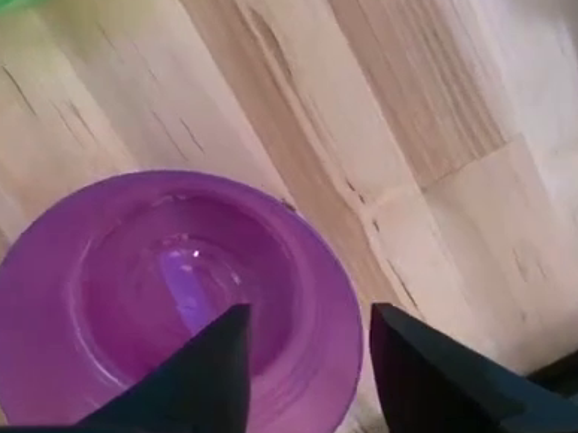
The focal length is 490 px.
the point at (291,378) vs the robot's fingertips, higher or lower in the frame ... Lower.
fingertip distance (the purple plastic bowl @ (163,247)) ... 0.102 meters.
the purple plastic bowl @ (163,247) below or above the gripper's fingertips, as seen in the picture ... Above.
